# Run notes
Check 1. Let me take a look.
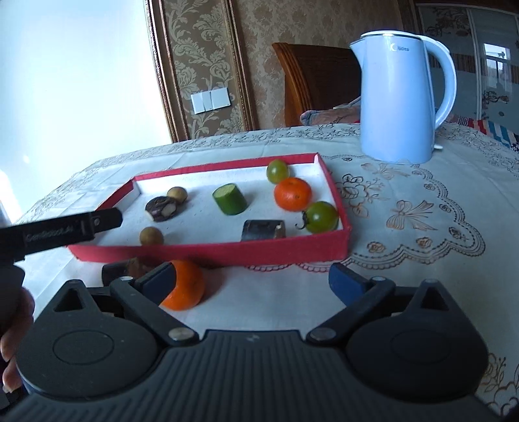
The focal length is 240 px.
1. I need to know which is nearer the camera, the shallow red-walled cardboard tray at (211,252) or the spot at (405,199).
The shallow red-walled cardboard tray at (211,252) is closest.
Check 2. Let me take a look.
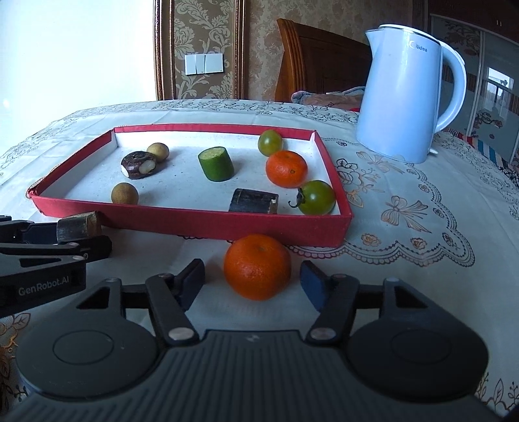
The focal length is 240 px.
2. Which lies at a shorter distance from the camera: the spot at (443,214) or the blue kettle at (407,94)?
Pretty sure it's the spot at (443,214).
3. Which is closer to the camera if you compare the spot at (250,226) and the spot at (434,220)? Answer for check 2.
The nearer one is the spot at (250,226).
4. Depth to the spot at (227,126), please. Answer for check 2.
Estimated at 328mm.
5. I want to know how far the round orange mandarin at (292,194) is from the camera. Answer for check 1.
Its depth is about 266mm.
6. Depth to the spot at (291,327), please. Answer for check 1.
Close to 154mm.
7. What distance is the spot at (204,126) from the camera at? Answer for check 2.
Close to 329mm.
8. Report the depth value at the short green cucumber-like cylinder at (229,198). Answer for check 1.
The short green cucumber-like cylinder at (229,198) sits about 283mm away.
